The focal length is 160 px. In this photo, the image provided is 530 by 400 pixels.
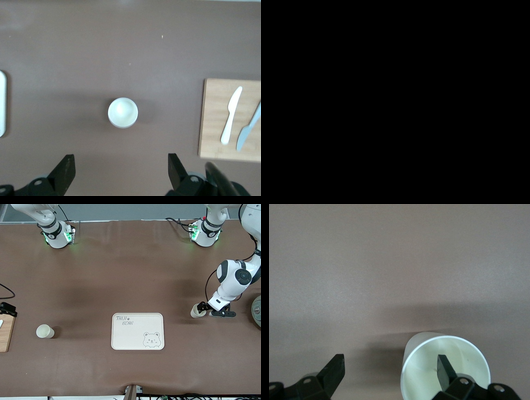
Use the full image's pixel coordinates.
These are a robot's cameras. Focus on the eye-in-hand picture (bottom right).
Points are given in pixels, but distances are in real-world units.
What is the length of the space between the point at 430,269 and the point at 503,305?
0.383 ft

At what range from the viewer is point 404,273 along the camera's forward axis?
21.6 cm

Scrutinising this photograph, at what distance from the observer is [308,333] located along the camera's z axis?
20.9cm

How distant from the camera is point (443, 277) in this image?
0.716 ft

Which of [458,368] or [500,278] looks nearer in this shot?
[458,368]

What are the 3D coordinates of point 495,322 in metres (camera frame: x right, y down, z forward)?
(0.134, 0.026, 0.221)

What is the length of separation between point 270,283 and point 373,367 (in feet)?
0.58

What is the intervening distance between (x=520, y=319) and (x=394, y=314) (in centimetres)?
17.8

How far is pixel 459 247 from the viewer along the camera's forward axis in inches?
8.64

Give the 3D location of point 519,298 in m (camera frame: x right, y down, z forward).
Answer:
(0.169, -0.008, 0.223)

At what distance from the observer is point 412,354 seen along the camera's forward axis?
0.14m

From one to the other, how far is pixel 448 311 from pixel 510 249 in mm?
126

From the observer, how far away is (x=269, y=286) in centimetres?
20.7

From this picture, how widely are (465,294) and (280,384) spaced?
215 millimetres

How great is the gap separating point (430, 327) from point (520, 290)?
0.14 m

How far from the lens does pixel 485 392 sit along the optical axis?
102mm

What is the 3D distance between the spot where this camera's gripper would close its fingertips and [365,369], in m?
0.07

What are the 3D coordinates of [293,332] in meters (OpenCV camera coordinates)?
(-0.142, 0.038, 0.208)

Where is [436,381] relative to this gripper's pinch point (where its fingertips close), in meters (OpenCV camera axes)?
(0.055, 0.036, 0.034)

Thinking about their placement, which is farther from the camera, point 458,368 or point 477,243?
point 477,243

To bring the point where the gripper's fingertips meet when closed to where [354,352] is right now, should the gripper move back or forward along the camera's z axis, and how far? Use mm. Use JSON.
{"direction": "forward", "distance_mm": 48}

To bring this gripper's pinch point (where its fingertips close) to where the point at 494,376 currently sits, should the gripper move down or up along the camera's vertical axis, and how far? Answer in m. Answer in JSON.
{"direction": "down", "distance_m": 0.041}

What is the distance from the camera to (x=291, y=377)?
8.18 inches

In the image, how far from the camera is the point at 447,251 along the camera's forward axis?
21.9 centimetres

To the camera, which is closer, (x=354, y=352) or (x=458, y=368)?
(x=458, y=368)
